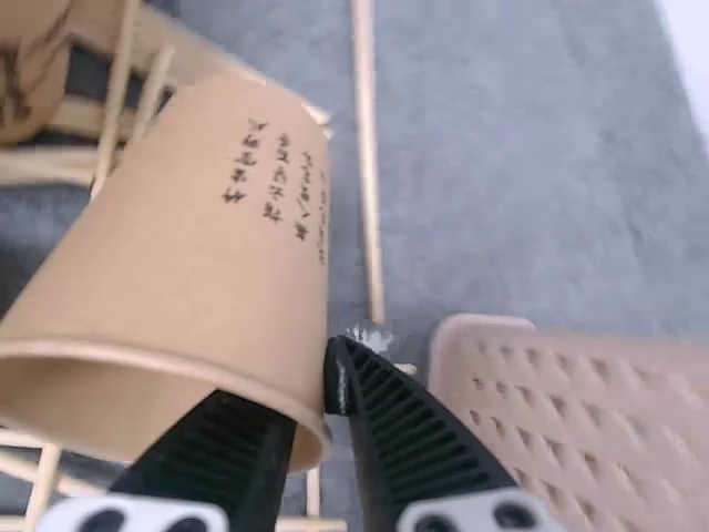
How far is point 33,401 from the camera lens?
0.389 feet

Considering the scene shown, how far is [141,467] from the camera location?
8.2 cm

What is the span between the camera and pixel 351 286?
0.232m

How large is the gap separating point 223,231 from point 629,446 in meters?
0.133

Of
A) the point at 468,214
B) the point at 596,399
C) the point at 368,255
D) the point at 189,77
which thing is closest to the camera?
the point at 596,399

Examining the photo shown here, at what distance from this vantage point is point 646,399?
0.148 meters

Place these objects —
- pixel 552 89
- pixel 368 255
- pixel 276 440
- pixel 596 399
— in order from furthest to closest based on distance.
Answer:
pixel 552 89 > pixel 368 255 > pixel 596 399 > pixel 276 440

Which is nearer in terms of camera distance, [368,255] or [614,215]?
[368,255]

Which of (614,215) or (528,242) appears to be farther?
(614,215)

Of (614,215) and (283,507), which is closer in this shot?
(283,507)

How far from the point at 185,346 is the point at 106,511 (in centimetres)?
2.7

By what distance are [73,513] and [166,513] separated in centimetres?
1.2

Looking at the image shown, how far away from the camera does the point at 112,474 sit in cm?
19.0

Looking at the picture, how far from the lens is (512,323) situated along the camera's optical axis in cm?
26.4

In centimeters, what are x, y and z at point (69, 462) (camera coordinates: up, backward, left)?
(-7.2, -18.4, 10.9)

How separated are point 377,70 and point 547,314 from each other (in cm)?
16.2

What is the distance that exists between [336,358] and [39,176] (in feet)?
0.428

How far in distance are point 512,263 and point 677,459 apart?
5.82 inches

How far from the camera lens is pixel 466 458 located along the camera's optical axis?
88mm

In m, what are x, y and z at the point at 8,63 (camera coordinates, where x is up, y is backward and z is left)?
(0.051, -0.125, 0.090)

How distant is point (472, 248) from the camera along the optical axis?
0.262 metres

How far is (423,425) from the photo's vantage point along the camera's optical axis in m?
0.096

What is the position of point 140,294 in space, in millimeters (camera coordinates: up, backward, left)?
(-5, -92, 41)
